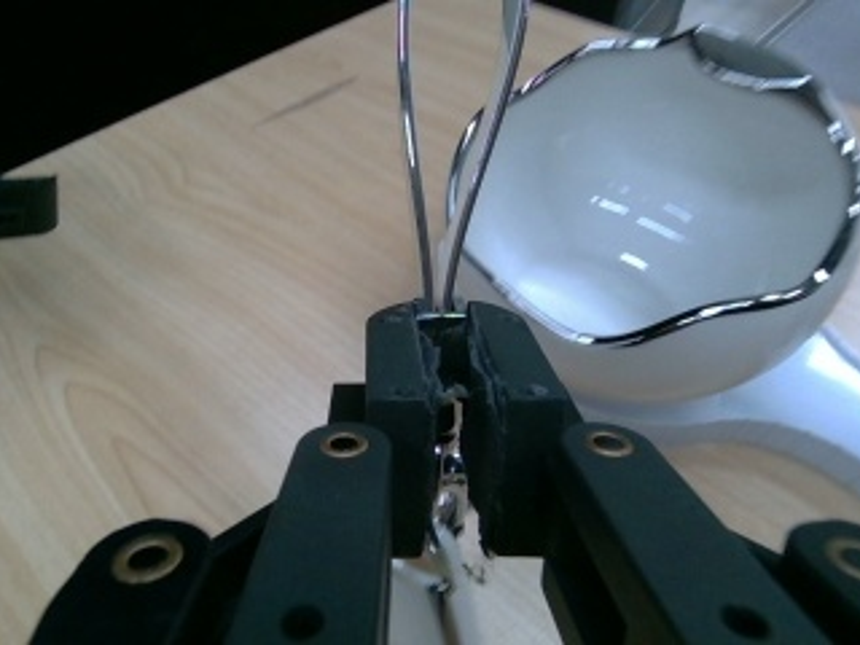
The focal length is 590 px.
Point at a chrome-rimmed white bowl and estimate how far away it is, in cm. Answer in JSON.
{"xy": [665, 232], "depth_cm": 23.7}
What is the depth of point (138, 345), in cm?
26.1
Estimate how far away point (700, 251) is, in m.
0.23
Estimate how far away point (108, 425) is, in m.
0.23
